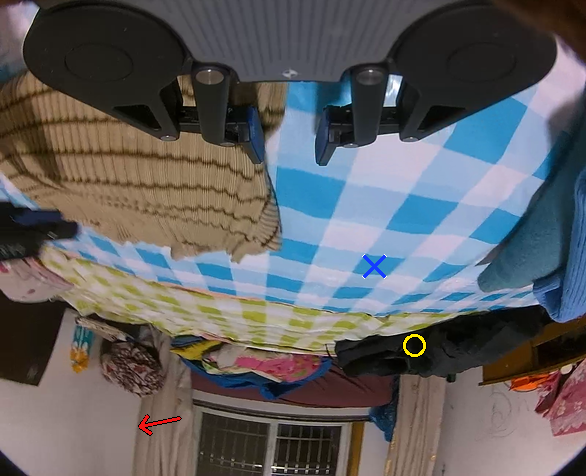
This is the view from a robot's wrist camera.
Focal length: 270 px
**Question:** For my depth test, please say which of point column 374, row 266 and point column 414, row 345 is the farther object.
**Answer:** Point column 414, row 345

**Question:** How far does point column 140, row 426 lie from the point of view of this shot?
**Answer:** About 1521 mm

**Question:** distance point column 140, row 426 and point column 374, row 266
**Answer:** About 2442 mm

